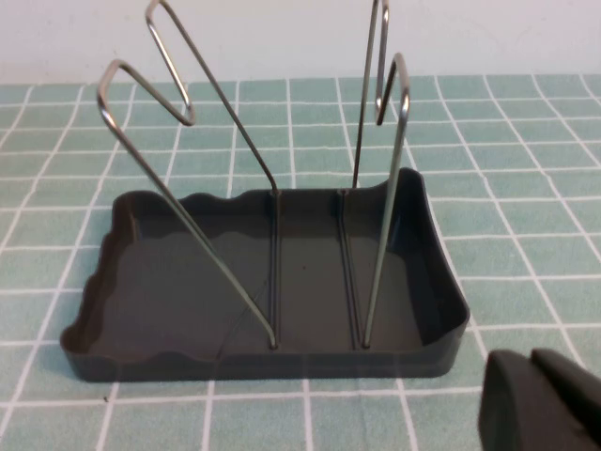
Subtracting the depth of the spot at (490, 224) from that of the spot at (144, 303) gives -0.08m.
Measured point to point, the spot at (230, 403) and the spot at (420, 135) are 0.37m apart.
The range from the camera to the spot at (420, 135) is 0.61m.
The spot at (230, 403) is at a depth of 0.36m.
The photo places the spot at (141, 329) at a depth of 0.40m.
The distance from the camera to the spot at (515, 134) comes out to 0.61m.
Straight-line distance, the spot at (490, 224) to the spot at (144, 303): 0.30m.
